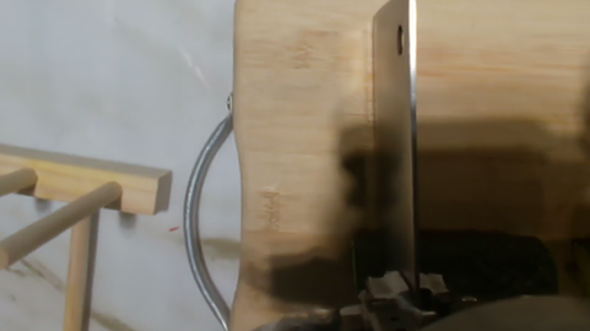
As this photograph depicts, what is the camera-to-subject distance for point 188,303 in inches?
11.84

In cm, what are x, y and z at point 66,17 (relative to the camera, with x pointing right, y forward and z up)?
(-11.4, 28.1, 7.4)

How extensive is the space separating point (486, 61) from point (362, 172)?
0.076 metres

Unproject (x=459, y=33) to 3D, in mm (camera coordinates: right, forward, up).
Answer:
(75, 251, 60)

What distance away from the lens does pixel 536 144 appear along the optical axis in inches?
10.12

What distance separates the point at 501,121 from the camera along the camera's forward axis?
0.841 feet

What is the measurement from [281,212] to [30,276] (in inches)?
5.71

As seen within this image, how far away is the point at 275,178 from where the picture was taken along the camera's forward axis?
0.269 metres

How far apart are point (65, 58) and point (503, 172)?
223mm

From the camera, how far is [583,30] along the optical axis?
9.73 inches

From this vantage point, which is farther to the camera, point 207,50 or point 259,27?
point 207,50

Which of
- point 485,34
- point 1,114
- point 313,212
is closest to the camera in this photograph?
point 485,34

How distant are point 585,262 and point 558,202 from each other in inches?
1.17

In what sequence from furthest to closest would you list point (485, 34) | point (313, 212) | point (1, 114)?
1. point (1, 114)
2. point (313, 212)
3. point (485, 34)

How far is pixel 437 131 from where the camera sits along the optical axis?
259 millimetres

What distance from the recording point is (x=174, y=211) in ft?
0.962

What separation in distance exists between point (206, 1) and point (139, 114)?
0.218 feet

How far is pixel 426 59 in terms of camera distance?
25.4cm

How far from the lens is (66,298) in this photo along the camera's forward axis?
29.4 centimetres

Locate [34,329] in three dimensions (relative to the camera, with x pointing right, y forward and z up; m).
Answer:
(-0.142, 0.309, -0.090)

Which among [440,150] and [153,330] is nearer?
[440,150]

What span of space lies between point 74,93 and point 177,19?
6.6 centimetres
